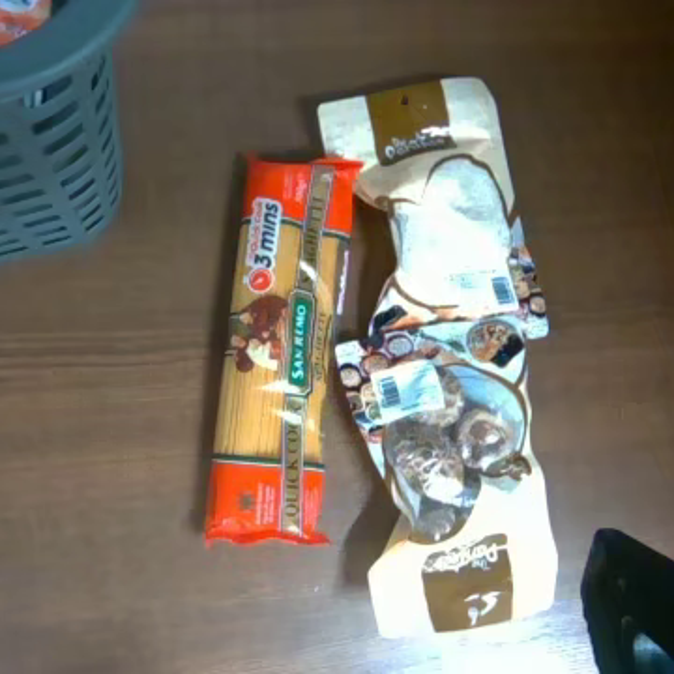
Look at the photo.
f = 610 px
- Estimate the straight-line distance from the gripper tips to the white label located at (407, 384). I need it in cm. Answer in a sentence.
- The gap between the jaw tips and the white label located at (407, 384) is about 38.2 cm.
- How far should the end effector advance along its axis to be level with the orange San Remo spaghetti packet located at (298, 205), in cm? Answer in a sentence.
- Moving straight along its axis, the tool tip reaches the level of the orange San Remo spaghetti packet located at (298, 205) after 39.6 cm.
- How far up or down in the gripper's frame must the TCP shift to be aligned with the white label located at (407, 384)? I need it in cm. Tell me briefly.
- The gripper should go 15.6 cm down.
